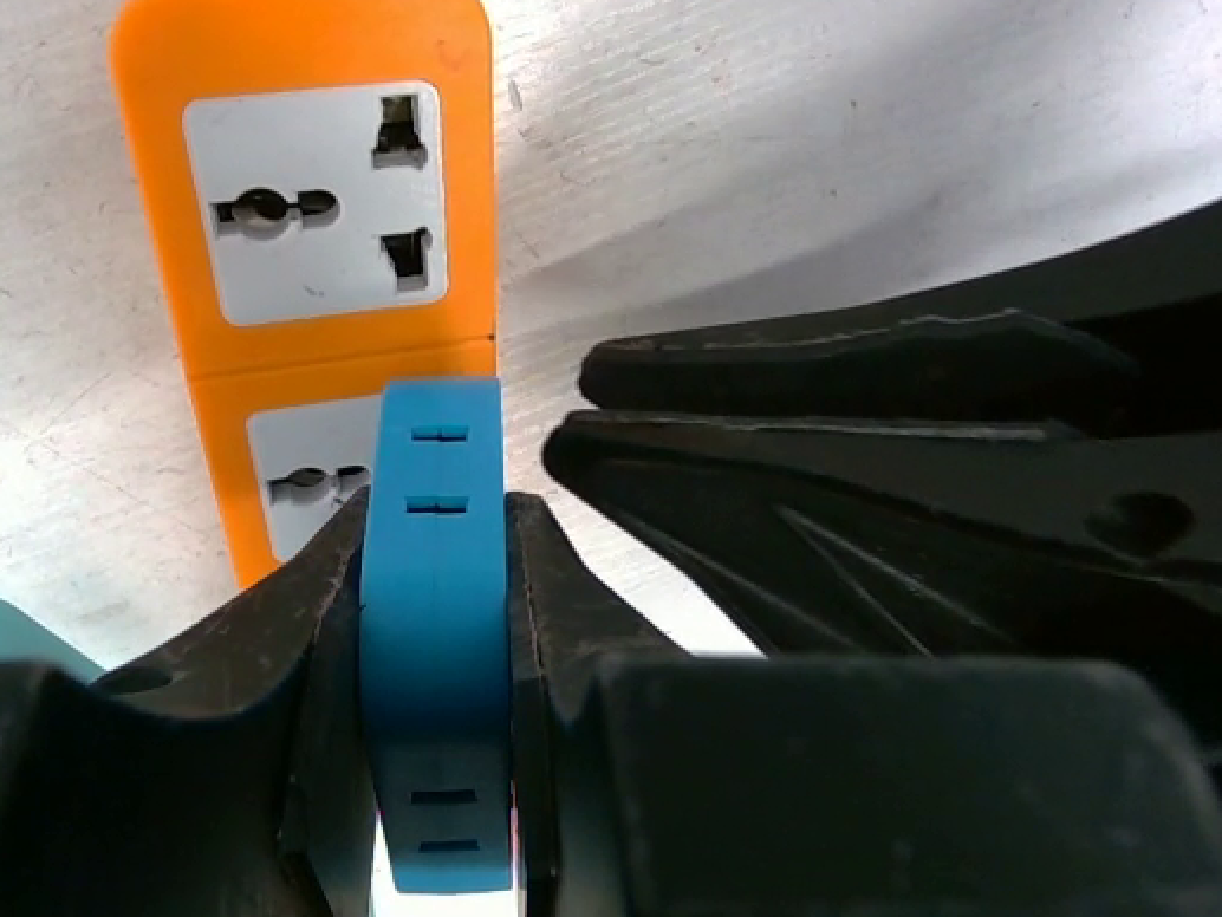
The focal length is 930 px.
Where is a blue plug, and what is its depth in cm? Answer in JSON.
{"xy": [433, 452], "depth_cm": 11.7}
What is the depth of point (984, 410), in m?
0.12
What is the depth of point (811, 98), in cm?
16.9
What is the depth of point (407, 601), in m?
0.10
